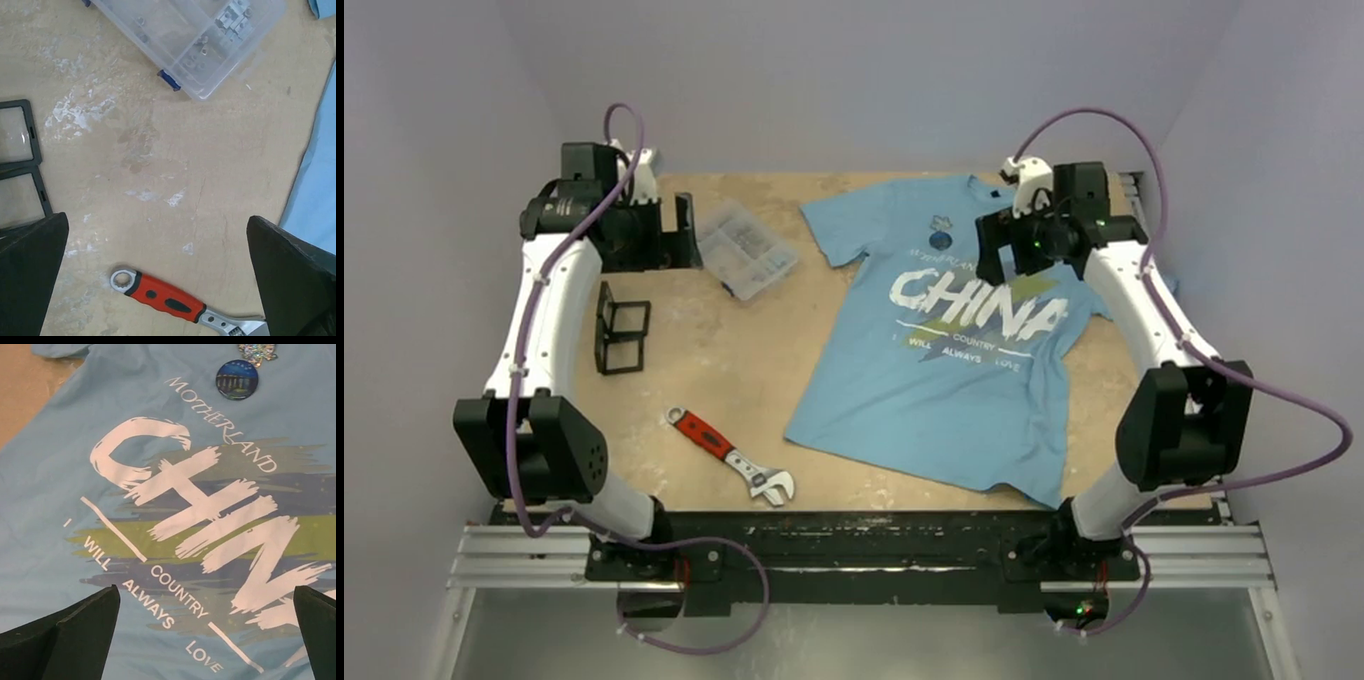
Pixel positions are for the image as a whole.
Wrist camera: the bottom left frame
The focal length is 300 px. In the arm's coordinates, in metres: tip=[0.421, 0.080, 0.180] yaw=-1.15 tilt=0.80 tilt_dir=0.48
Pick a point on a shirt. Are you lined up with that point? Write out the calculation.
Shirt: pixel (7, 547)
Where the gripper would land, going straight down: (217, 561)
Gap right in the image ≈ -0.226 m
Gap up in the image ≈ 0.014 m
Image right, in the arm's axes = (cos(yaw), sin(yaw)) = (cos(-1.15), sin(-1.15)) = (0.408, -0.913)
Image up, in the arm's axes = (-sin(yaw), cos(yaw)) = (0.913, 0.408)
Move = gap right * image right + gap up * image up = -0.226 * (0.408, -0.913) + 0.014 * (0.913, 0.408) = (-0.079, 0.212) m
Target = tip + move = (0.421, 0.080) + (-0.079, 0.212) = (0.342, 0.292) m
Distance to move = sqrt((-0.079)^2 + 0.212^2) = 0.226 m
Lined up (within 0.02 m)? 0.226 >= 0.02, so no
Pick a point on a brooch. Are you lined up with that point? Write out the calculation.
Brooch: pixel (237, 378)
Where the gripper would land, going straight down: (217, 561)
Gap right in the image ≈ 0.022 m
Gap up in the image ≈ 0.188 m
Image right, in the arm's axes = (cos(yaw), sin(yaw)) = (cos(-1.15), sin(-1.15)) = (0.408, -0.913)
Image up, in the arm's axes = (-sin(yaw), cos(yaw)) = (0.913, 0.408)
Move = gap right * image right + gap up * image up = 0.022 * (0.408, -0.913) + 0.188 * (0.913, 0.408) = (0.181, 0.057) m
Target = tip + move = (0.421, 0.080) + (0.181, 0.057) = (0.602, 0.137) m
Distance to move = sqrt(0.181^2 + 0.057^2) = 0.190 m
Lined up (within 0.02 m)? 0.190 >= 0.02, so no
